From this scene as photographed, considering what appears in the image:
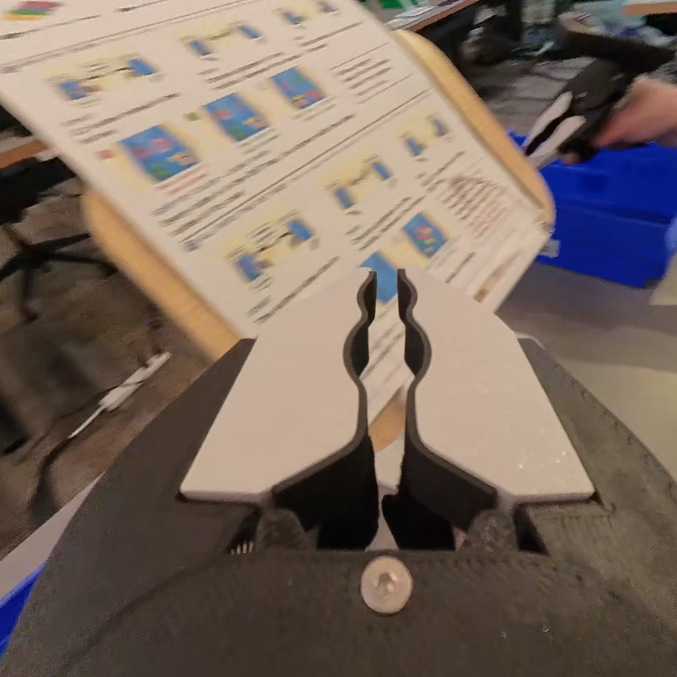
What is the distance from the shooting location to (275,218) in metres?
0.261

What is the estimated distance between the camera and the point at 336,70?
30.7 centimetres

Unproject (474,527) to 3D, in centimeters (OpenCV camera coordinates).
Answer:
(2.0, 2.7, 5.9)

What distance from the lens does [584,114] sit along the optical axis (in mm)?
415

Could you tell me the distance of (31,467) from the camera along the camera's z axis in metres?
1.521

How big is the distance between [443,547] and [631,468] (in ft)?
1.078

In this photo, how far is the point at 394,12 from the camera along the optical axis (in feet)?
7.647

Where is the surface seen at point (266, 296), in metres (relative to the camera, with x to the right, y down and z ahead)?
(-0.040, -0.026, 0.249)

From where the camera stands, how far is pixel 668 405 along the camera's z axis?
0.374 m

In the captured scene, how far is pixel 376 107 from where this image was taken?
312 millimetres

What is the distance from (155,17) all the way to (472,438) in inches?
13.93

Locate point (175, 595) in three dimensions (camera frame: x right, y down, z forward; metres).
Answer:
(-0.018, 0.030, 0.054)

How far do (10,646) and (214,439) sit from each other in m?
0.032

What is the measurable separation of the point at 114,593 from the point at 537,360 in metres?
0.080

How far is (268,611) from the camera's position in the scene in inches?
2.00

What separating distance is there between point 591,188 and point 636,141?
0.642 ft

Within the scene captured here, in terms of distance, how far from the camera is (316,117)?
0.289 meters
